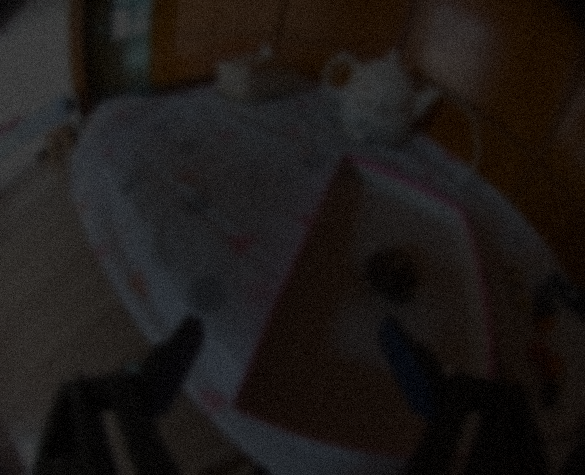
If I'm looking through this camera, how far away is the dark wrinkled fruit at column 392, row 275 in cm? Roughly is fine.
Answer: 17
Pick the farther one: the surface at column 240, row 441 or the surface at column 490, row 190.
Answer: surface at column 490, row 190
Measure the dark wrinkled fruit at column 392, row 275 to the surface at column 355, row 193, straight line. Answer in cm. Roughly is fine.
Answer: 13
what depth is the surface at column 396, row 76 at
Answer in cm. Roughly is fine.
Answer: 33
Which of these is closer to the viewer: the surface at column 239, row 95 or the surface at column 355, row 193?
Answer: surface at column 355, row 193
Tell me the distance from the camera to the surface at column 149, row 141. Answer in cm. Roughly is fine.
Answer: 30
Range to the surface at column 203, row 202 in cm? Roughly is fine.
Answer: 23
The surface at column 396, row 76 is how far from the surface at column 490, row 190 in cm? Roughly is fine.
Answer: 31
